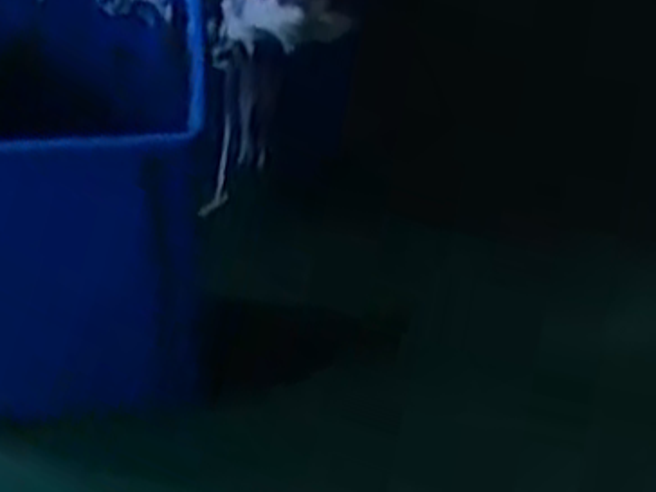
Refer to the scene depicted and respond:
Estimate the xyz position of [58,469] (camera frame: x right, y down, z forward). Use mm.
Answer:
(-314, 260, 1507)

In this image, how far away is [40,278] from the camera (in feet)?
4.47

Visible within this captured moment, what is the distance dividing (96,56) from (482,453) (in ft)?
2.16

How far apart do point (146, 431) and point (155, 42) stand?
1.484 ft

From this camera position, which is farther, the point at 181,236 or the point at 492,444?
the point at 492,444

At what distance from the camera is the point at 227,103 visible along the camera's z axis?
1.65 metres

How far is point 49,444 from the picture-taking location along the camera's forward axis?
1.51 metres

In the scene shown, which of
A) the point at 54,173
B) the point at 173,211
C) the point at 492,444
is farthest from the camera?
the point at 492,444

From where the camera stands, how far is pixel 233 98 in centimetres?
165.1

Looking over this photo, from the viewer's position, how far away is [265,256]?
5.896ft

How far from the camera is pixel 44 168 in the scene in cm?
123.7

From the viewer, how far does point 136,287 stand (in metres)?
1.40

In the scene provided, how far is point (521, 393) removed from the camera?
1.55 m

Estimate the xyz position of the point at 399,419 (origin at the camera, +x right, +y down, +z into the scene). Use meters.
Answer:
(0.087, 0.213, 1.584)

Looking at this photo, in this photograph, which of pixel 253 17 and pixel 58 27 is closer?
pixel 58 27

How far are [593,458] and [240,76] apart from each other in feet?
2.15

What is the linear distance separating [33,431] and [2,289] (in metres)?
0.23

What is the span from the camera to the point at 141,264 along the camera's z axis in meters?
1.38

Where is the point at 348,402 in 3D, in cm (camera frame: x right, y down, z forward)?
(2.6, 19.3, 159.2)

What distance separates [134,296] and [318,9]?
459 mm

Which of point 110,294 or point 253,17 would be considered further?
point 253,17

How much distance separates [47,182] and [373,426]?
0.54m

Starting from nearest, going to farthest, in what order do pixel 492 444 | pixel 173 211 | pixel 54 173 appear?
pixel 54 173 < pixel 173 211 < pixel 492 444
